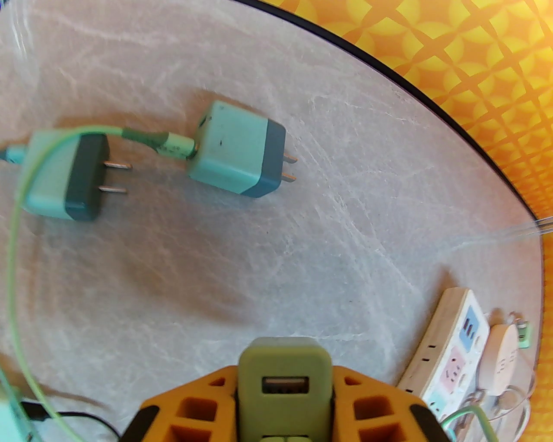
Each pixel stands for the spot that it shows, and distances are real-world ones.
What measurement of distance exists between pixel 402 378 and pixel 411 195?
0.515 feet

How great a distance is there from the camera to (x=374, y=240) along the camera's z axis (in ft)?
0.67

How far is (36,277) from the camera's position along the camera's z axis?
0.354 ft

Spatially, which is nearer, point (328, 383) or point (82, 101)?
point (328, 383)

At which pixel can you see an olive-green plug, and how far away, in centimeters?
[282, 367], 7.8 centimeters

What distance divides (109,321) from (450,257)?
11.41 inches

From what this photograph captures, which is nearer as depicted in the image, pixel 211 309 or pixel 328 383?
pixel 328 383

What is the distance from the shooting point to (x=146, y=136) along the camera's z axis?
12.2 centimetres

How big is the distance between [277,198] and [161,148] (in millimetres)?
77

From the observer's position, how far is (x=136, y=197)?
0.14 meters

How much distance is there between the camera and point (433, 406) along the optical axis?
0.17m

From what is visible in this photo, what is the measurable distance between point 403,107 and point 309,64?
0.12m

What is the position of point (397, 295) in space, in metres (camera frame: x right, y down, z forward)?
(0.095, 0.051, 0.207)

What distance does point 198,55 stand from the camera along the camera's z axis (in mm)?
171

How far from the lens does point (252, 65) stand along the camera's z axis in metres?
0.19

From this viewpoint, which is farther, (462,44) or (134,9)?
(462,44)

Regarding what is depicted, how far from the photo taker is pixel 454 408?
183 millimetres

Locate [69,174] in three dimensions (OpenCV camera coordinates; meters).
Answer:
(-0.093, -0.026, 0.103)
